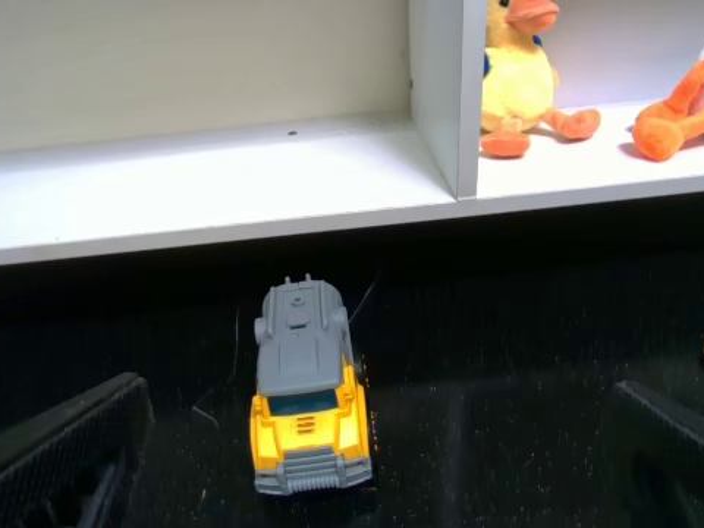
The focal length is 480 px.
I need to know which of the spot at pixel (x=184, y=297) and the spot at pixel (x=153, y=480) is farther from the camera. The spot at pixel (x=184, y=297)
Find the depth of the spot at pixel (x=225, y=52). Approximately 0.411 m
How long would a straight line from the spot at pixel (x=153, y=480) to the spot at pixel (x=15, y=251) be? Approximately 0.169 m
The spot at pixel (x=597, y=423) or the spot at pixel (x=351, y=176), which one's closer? The spot at pixel (x=597, y=423)
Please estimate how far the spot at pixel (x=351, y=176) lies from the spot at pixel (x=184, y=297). Approximately 0.179 m
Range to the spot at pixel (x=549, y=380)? Approximately 0.295 m
